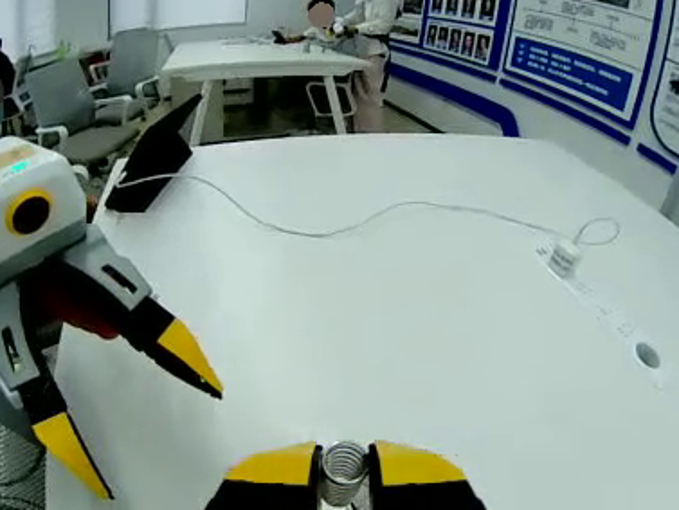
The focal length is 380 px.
- What's the depth to the point at (x=512, y=118)? (Unit: feet) Just the number.
= 8.3
- Could you figure out which of the point at (x=458, y=74) and the point at (x=335, y=145) is farther away?
= point at (x=458, y=74)
- How far does the camera sit from the point at (x=503, y=2)? (Unit: feet) Just the number.
= 7.3
- What's the depth to the point at (x=571, y=406)? (Unit: feet) Just the number.
= 0.9
- How far away from the viewer does the point at (x=162, y=492) sit? (Unit: feet) Just the number.
= 0.7
- Give the depth of the point at (x=467, y=22) relative to the camera. (Unit: feet) Just the number.
= 8.8
- Please compute the straight-line distance between the point at (x=162, y=492) and the point at (x=571, y=406). (Unit: feet) Just the number.
= 1.1
